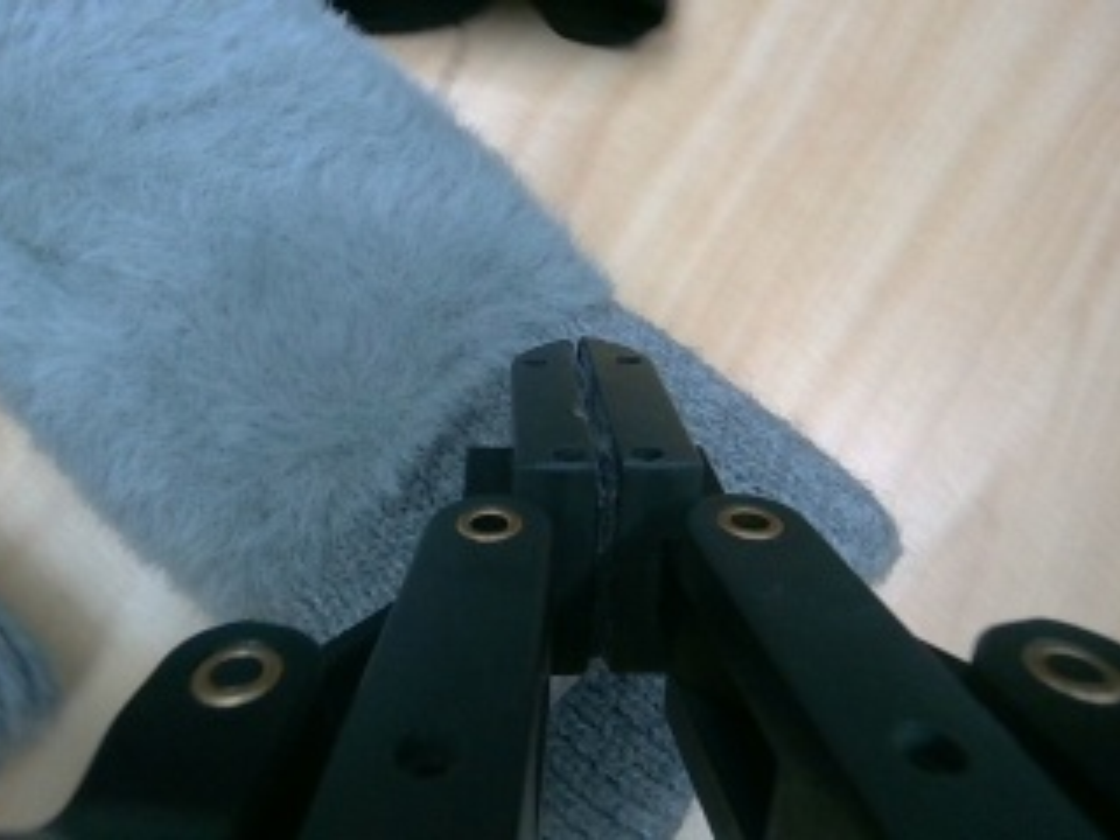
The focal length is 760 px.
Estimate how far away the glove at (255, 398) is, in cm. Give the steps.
Real size ~ 9.6 cm
Edge pixels: (127, 541), (481, 149)
Apparent size = sqrt((481 - 127)**2 + (541 - 149)**2) = 528 px
Distance = focal length * real size / apparent size = 760 * 9.6 / 528 = 13.8 cm
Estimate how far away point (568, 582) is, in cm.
8.7
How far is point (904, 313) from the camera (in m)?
0.16
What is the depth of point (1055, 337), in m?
0.16
